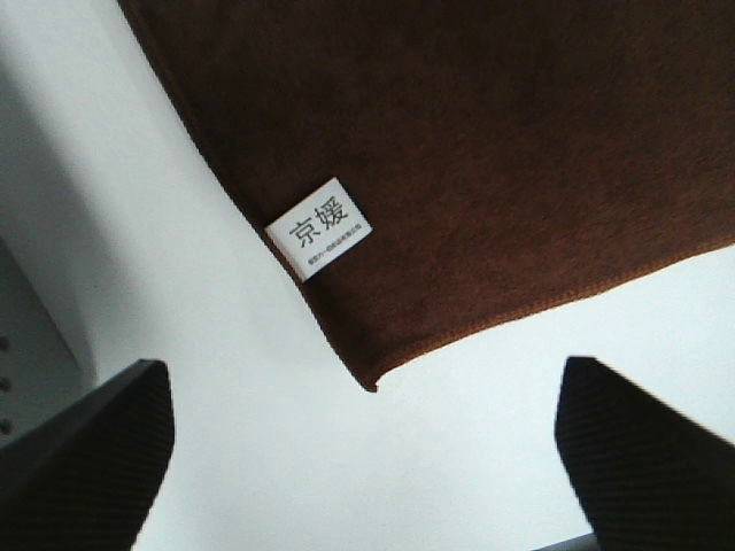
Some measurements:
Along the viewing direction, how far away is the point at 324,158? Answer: about 0.207 m
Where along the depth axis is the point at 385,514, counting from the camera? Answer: about 0.282 m
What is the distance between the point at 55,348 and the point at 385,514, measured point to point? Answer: about 0.171 m
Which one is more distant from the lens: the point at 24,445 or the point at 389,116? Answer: the point at 389,116
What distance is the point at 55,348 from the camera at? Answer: about 0.230 m
